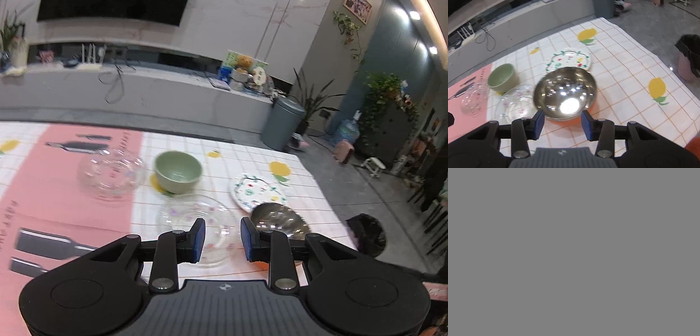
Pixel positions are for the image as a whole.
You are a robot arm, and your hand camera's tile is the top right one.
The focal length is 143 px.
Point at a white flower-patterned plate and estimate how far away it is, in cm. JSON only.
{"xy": [569, 61], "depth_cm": 42.1}
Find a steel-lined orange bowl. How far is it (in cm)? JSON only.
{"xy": [565, 91], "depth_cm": 29.2}
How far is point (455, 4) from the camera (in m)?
1.060
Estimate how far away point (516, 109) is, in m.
0.354
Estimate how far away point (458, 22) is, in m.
1.274
